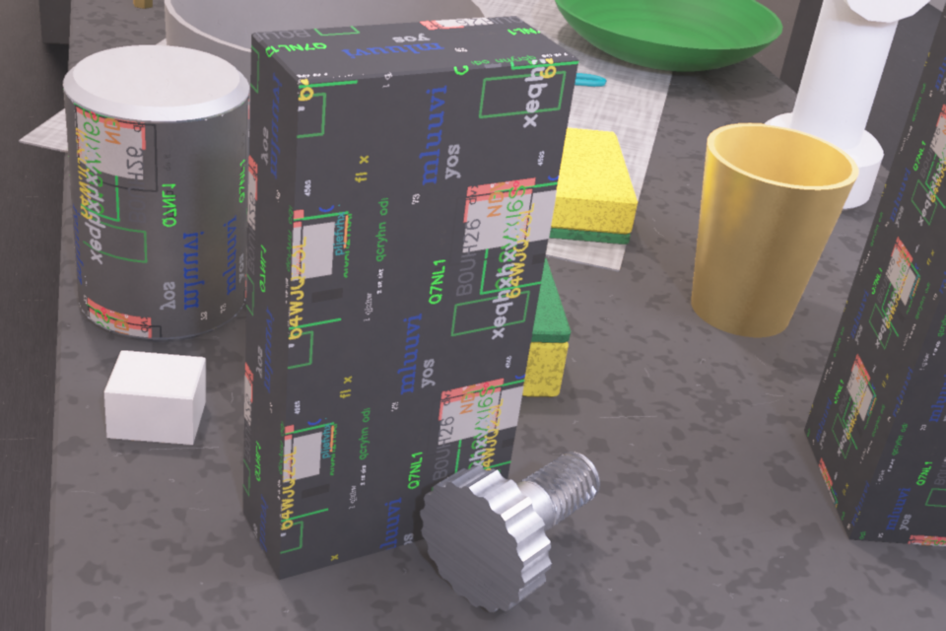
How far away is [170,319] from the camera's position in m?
0.516

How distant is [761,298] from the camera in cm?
57.0

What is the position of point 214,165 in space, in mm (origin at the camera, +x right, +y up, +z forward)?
(-105, 61, 489)

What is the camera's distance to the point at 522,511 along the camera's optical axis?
1.291 feet

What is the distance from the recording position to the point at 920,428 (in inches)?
17.24

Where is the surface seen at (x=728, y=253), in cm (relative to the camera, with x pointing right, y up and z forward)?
(11.9, 2.9, 56.3)

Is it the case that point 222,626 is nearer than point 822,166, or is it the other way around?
point 222,626

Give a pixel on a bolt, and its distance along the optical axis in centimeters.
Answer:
(502, 527), 39.0 centimeters

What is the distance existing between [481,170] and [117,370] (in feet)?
0.610

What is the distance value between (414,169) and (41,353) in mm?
1622

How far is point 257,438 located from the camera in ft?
1.338

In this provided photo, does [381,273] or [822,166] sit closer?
[381,273]

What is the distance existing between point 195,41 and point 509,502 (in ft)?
0.999

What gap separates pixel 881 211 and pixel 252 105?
247 mm

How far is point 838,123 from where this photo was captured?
698mm

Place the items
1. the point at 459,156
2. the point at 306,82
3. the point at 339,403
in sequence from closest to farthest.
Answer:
1. the point at 306,82
2. the point at 459,156
3. the point at 339,403

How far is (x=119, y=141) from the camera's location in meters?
0.471

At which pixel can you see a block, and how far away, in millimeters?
(155, 397), 457 millimeters

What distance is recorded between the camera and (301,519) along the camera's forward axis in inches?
15.89
